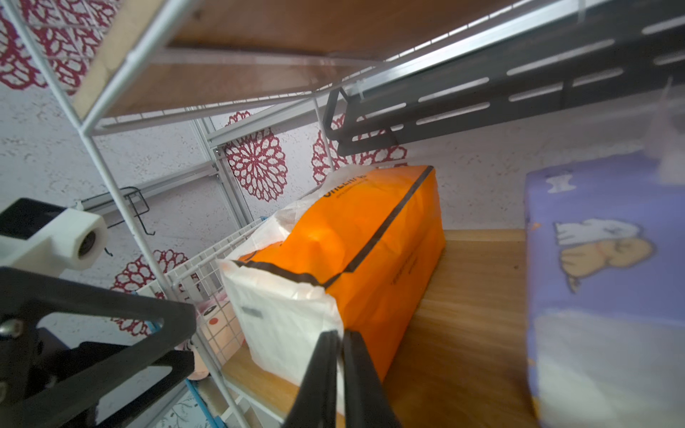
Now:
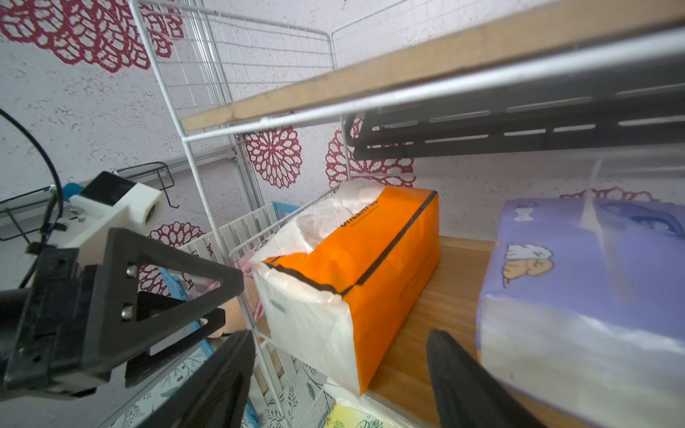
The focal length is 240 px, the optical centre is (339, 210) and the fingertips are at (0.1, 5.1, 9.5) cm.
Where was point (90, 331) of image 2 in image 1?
out of view
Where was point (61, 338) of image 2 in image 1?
out of view
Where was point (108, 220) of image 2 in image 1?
[18, 258]
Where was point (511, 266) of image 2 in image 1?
[573, 256]
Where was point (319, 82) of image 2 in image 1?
out of view
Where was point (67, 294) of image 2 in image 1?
out of view
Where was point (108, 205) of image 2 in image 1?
[22, 239]
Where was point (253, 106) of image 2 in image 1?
[117, 42]
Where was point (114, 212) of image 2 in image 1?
[29, 247]
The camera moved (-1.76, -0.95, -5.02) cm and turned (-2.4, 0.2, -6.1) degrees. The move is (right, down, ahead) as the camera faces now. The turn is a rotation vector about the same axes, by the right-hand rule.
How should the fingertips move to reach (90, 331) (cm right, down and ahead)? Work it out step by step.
Match in image 1: out of view, so can't triangulate
Depth by eye ≈ 11.4 cm
Right of the camera ≈ -11.9 cm
Down from the camera ≈ 5.4 cm
From the fingertips = (right, down, depth) - fingertips = (-11.9, 5.4, 11.4) - (0.1, 5.1, 9.5) = (-12.0, 0.3, 1.9) cm
If I closed now, would that point be between the fingertips? no
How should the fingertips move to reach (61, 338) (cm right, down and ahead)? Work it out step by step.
Match in image 1: out of view, so can't triangulate
Depth by eye ≈ 12.3 cm
Right of the camera ≈ -14.3 cm
Down from the camera ≈ 6.2 cm
From the fingertips = (right, down, depth) - fingertips = (-14.3, 6.2, 12.3) - (0.1, 5.1, 9.5) = (-14.4, 1.1, 2.8) cm
If I closed now, would that point be between the fingertips? no
